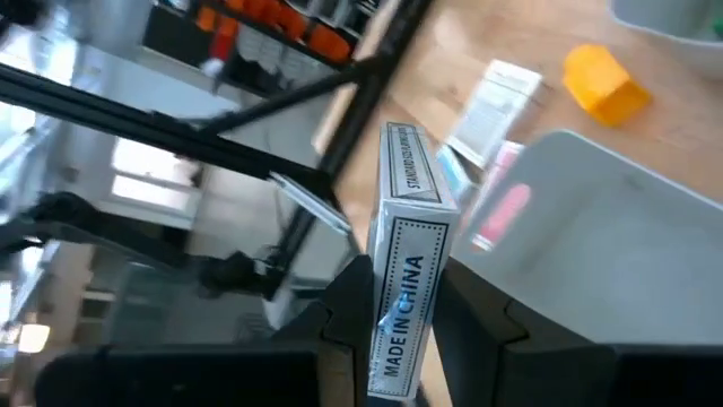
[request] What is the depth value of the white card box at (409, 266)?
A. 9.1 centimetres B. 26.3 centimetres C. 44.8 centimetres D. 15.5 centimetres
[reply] A
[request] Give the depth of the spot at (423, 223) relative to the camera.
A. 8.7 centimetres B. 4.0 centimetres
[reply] A
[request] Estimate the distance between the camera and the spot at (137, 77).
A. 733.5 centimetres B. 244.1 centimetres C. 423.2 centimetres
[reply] C
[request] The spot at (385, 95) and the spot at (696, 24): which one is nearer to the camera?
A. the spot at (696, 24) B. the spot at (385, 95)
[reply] A
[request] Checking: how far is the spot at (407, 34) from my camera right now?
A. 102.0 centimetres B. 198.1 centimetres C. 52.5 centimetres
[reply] C
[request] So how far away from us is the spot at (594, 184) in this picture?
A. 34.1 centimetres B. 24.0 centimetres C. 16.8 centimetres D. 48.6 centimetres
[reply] B
